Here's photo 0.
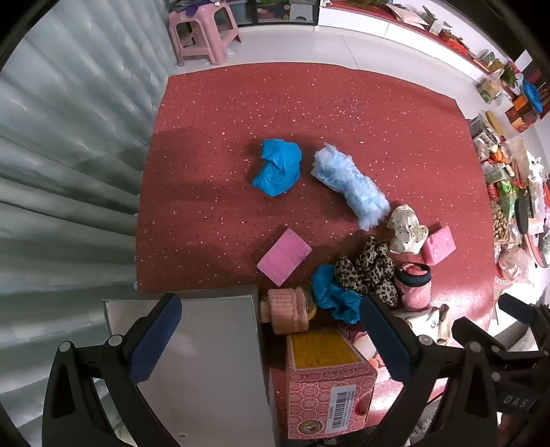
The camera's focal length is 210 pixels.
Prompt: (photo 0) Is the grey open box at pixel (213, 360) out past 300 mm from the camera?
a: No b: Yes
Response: a: No

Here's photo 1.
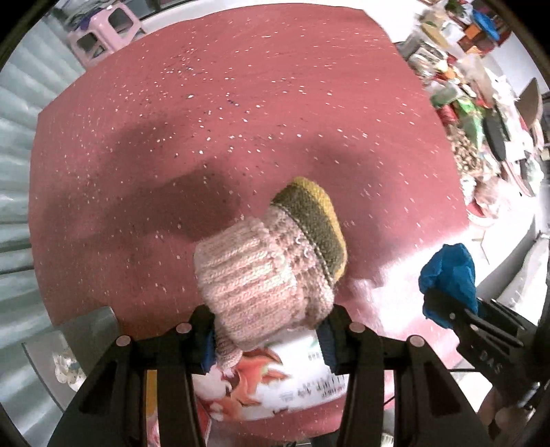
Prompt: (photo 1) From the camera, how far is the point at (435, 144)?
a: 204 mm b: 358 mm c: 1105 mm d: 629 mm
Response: a: 204 mm

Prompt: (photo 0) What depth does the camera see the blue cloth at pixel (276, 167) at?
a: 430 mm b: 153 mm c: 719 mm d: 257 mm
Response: d: 257 mm

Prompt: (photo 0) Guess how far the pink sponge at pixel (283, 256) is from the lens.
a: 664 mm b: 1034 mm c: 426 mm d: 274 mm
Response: d: 274 mm

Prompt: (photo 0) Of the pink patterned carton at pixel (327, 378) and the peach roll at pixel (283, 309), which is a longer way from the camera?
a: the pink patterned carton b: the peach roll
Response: b: the peach roll

